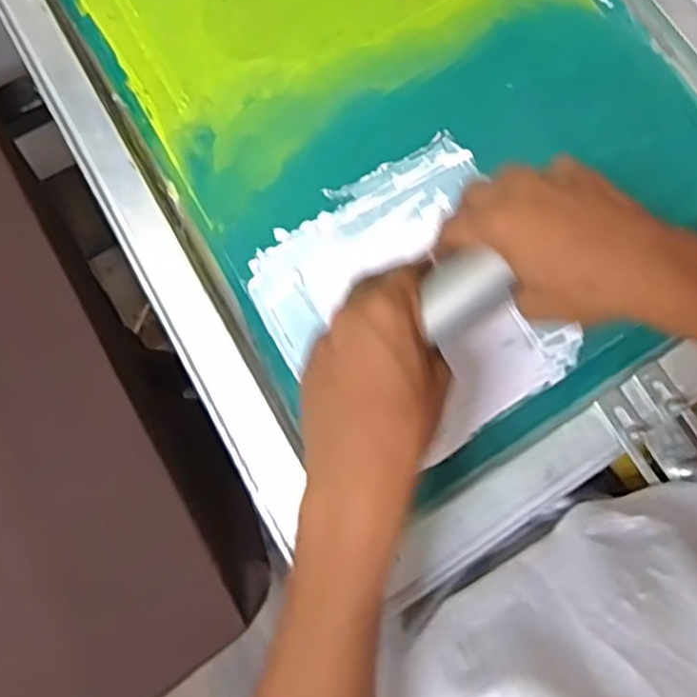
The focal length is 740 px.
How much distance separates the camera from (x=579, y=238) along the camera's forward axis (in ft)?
1.168

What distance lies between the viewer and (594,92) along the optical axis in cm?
53.5

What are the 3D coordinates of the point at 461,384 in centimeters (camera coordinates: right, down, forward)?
(7.8, 1.6, 51.6)

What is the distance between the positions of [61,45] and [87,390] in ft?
0.895

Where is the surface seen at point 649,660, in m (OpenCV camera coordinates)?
(0.122, 0.118, 0.323)

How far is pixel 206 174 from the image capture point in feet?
1.799

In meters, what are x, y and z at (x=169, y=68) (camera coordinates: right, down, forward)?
(-0.139, -0.225, 0.557)

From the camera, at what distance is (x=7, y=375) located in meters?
0.595

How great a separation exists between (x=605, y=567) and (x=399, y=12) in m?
0.419

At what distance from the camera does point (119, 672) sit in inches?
23.05

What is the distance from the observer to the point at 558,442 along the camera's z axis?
0.500m

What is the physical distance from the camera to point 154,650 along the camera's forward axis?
0.604 metres

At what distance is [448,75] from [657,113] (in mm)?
164

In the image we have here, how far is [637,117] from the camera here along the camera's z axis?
53.1cm

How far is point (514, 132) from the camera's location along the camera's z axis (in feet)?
1.793
